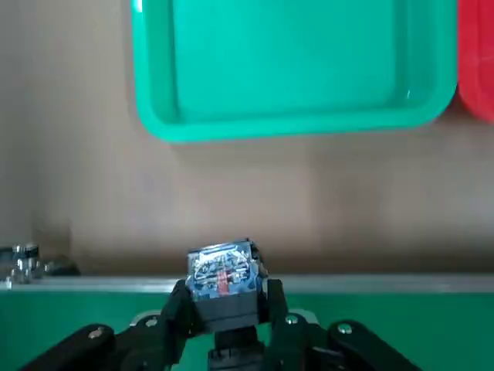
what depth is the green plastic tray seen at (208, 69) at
The green plastic tray seen at (208, 69) sits about 11.2 inches away.
